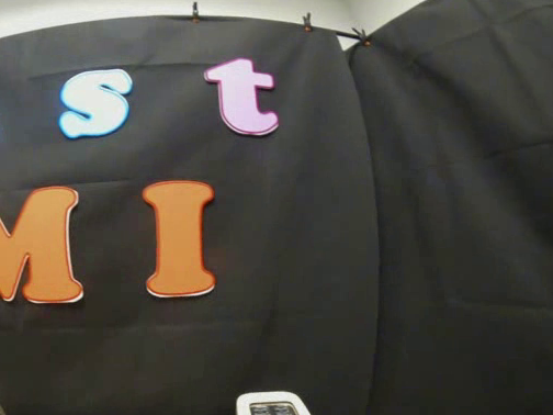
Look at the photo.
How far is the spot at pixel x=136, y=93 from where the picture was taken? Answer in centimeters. Looks like 82.6 cm.
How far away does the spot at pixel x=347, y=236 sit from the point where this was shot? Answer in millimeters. The camera is 929 mm from the spot at pixel x=347, y=236.
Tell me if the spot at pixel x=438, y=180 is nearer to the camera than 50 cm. No.
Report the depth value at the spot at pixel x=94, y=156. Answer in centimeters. 74.9 cm or so.
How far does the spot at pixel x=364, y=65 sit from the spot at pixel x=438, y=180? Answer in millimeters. About 520 mm apart.
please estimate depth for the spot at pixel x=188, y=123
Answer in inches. 33.4 in, roughly.
